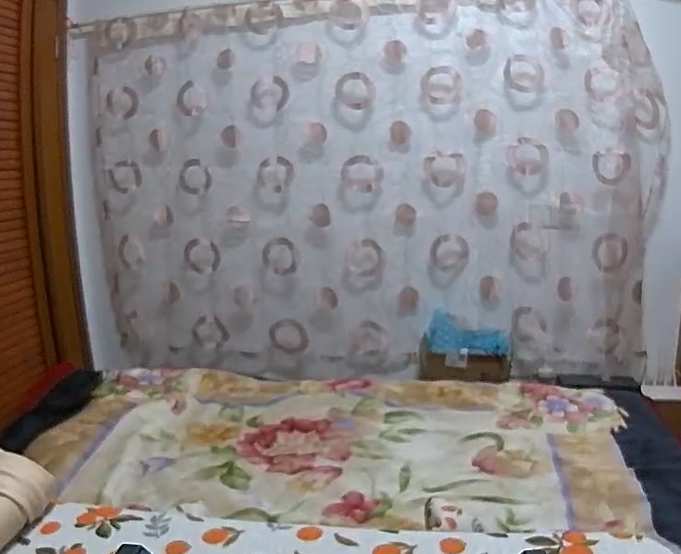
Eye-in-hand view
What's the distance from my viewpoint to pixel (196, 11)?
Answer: 210.7 centimetres.
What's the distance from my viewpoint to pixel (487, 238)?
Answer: 209.9 centimetres.
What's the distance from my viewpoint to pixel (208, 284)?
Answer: 226.9 centimetres.
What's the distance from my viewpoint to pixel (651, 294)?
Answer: 201.9 centimetres.
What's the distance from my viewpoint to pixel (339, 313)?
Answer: 221.4 centimetres.
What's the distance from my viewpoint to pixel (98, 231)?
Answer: 230.0 centimetres.
